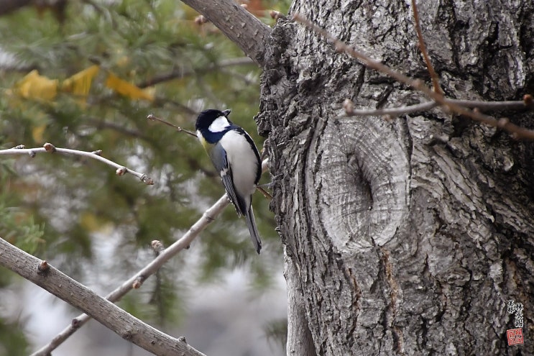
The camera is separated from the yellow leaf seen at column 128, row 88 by 94 centimeters.
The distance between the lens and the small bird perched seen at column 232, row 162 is 92 centimeters.
